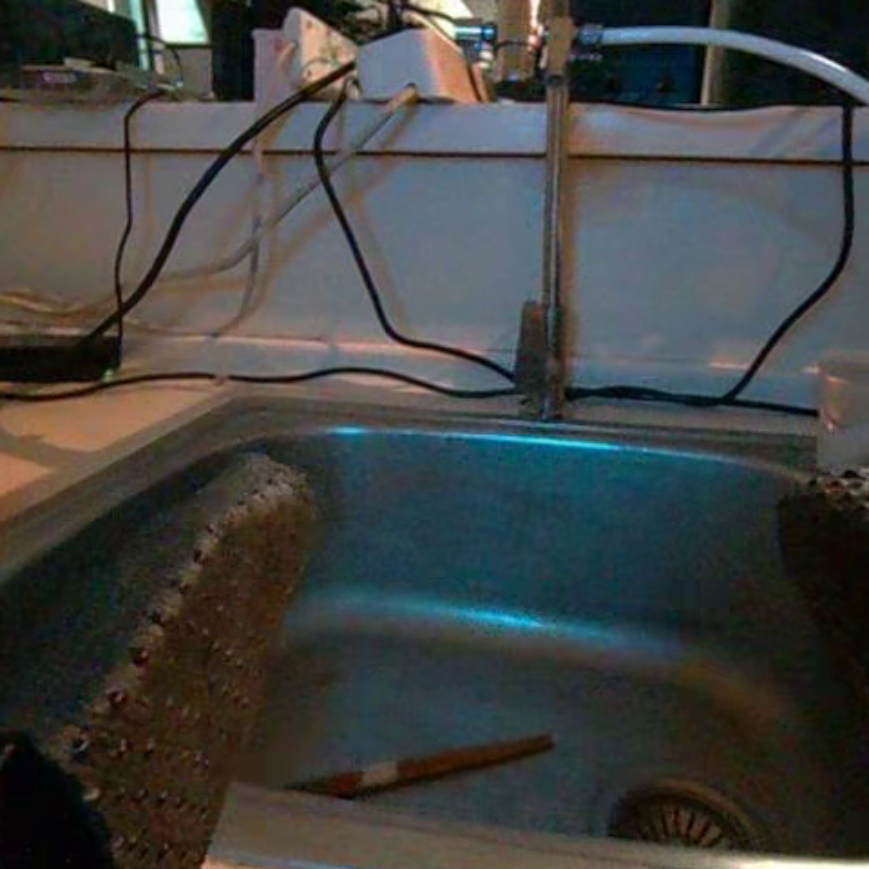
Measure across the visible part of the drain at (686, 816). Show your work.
Actual size ≈ 8.1 cm
Opposite edges: (612, 810), (749, 821)
Size in pixels = √((749 − 612)² + (821 − 810)²) = 137 px
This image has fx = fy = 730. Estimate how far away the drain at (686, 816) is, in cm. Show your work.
Depth = focal length × actual size / size in pixels = 730 × 8.1 / 137 = 43.2 cm
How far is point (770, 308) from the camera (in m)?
0.57
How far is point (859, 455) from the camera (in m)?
0.47
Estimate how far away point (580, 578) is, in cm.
54.6
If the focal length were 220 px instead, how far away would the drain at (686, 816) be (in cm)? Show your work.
Depth = focal length × actual size / size in pixels = 220 × 8.1 / 137 = 13.0 cm
